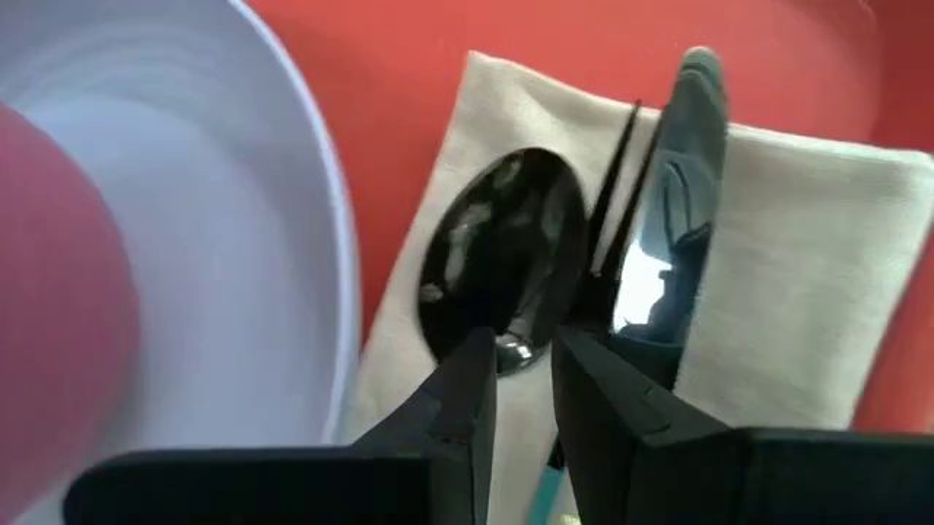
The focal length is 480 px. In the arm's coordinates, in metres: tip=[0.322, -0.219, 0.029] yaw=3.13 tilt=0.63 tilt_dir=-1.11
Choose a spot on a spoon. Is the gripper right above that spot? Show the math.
Spoon: at (489, 285)
Where the gripper would land: (531, 346)
Offset right in the picture ≈ -0.010 m
Offset up in the picture ≈ 0.016 m
Picture right, in the arm's axes = (cos(yaw), sin(yaw)) = (cos(3.13), sin(3.13)) = (-1.000, 0.012)
Picture up, in the arm's axes = (-sin(yaw), cos(yaw)) = (-0.012, -1.000)
Move = offset right * picture right + offset up * picture up = -0.010 * (-1.000, 0.012) + 0.016 * (-0.012, -1.000) = (0.010, -0.016) m
New position = tip + move = (0.322, -0.219) + (0.010, -0.016) = (0.332, -0.235) m
Length of the move = sqrt(0.010^2 + (-0.016)^2) = 0.019 m
Lined up (within 0.02 m)? 0.019 < 0.02, so yes
